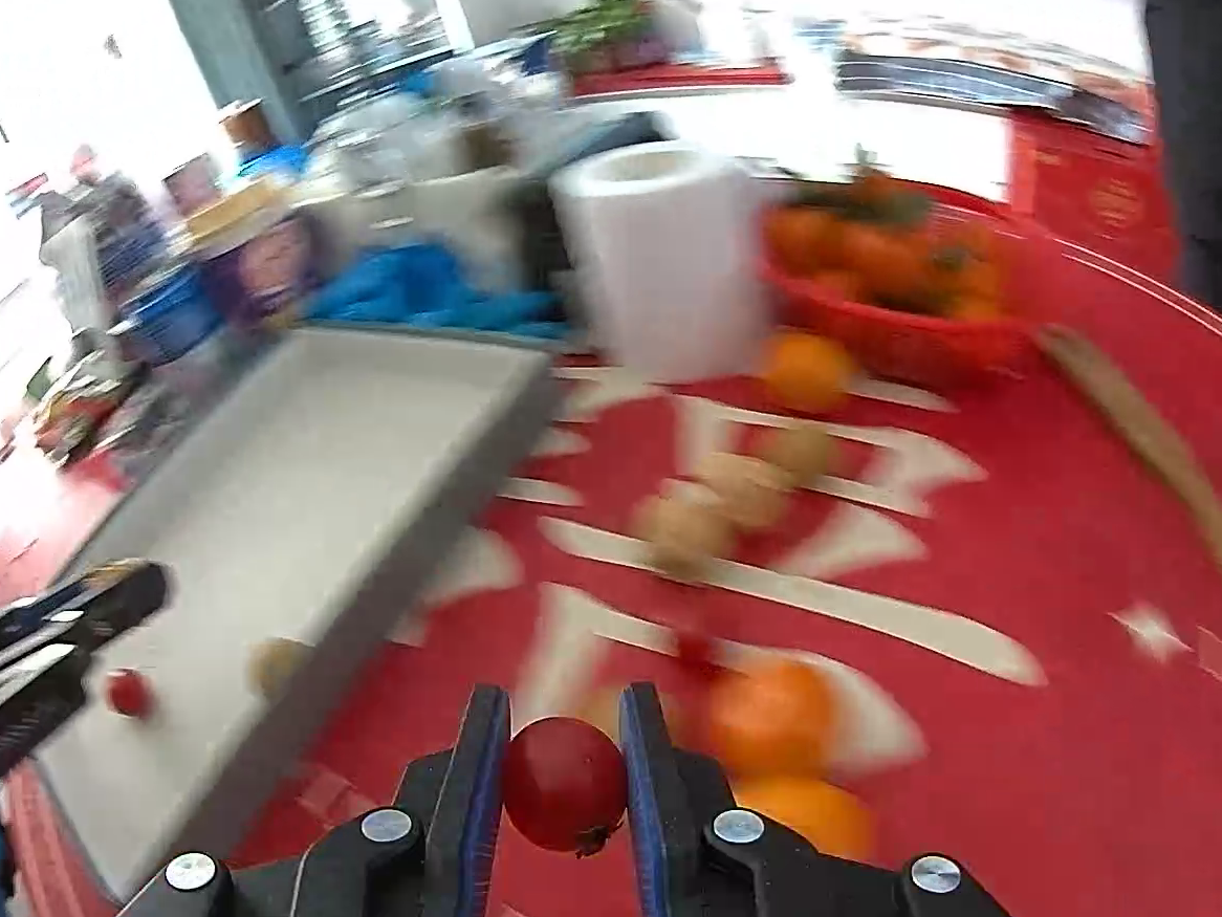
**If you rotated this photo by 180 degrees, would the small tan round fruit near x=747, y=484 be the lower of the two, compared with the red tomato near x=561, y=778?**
yes

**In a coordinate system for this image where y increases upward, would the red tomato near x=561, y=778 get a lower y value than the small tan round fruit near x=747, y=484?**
yes

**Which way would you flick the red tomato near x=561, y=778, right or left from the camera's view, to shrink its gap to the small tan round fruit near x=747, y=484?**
right

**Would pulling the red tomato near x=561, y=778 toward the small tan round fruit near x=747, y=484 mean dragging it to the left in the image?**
no

